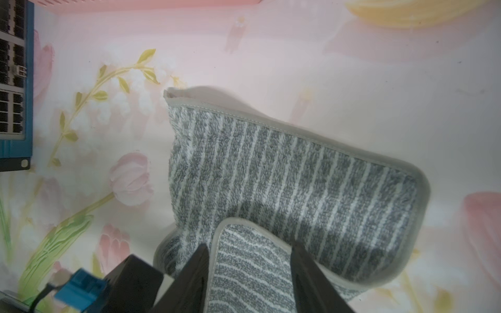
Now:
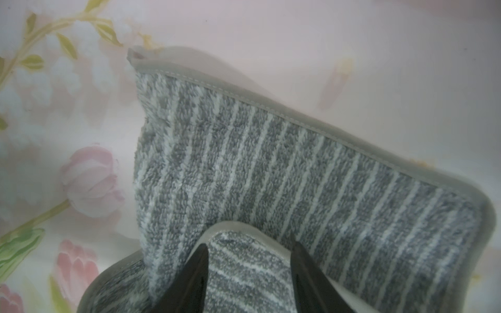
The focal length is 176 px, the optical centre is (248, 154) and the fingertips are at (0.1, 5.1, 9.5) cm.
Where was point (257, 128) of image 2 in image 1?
[250, 136]
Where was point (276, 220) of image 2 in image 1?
[269, 203]
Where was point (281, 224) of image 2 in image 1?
[273, 206]
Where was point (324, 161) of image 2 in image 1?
[299, 155]
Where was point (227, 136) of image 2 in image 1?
[229, 143]
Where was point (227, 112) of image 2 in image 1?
[228, 127]
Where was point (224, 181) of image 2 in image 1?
[229, 176]
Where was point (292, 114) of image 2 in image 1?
[273, 124]
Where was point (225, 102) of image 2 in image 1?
[226, 120]
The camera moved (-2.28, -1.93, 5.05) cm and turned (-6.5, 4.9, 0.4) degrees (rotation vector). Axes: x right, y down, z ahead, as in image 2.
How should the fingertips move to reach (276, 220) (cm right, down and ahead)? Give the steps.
In image 1: (269, 203)
Lens distortion: small
With the camera's turn undone = (269, 203) rotated by (6.5, -4.9, -0.4) degrees = (254, 182)
Disparity in y = 182 - 220 = -38 px
Pixels from centre = 182 - 154 = 28 px
Depth = (focal length * move down - pixels from centre * move ahead) / disparity = (176 * (-1.93) - 28 * 5.05) / (-38) = (-339.68 - 141.4) / (-38) = -481.08 / (-38) = 12.7 cm
Right of the camera ≈ 2.0 cm
Down from the camera ≈ 4.5 cm
Offset = (right, down, depth) - fingertips = (2.0, 4.5, 12.7) - (0.1, 5.1, 9.5) = (1.9, -0.6, 3.2) cm
Between the fingers? no
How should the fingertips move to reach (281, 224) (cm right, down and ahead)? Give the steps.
In image 1: (273, 206)
Lens distortion: small
With the camera's turn undone = (273, 206) rotated by (6.5, -4.9, -0.4) degrees = (258, 184)
Disparity in y = 184 - 224 = -40 px
Pixels from centre = 184 - 154 = 30 px
Depth = (focal length * move down - pixels from centre * move ahead) / disparity = (176 * (-1.93) - 30 * 5.05) / (-40) = (-339.68 - 151.5) / (-40) = -491.18 / (-40) = 12.3 cm
Right of the camera ≈ 2.3 cm
Down from the camera ≈ 4.6 cm
Offset = (right, down, depth) - fingertips = (2.3, 4.6, 12.3) - (0.1, 5.1, 9.5) = (2.2, -0.5, 2.8) cm
Between the fingers? no
